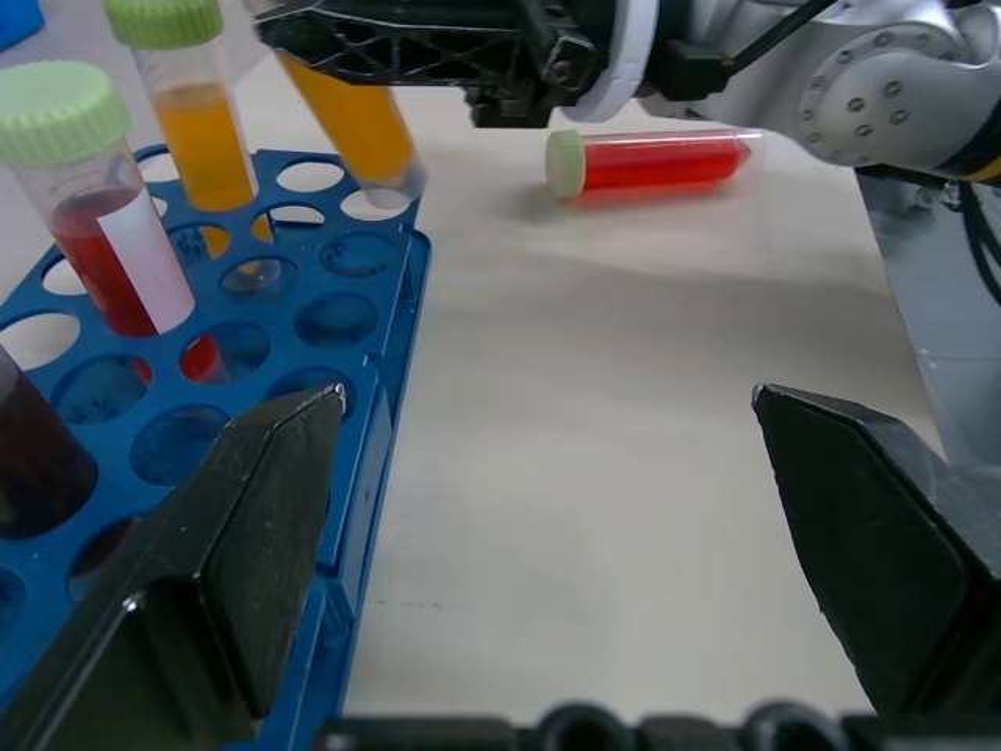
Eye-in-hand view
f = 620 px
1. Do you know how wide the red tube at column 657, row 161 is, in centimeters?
3.0 cm
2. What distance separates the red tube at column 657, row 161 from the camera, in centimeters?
32.4 cm
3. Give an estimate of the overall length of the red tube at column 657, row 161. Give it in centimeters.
10.7 cm
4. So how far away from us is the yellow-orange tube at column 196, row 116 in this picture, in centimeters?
21.7 cm
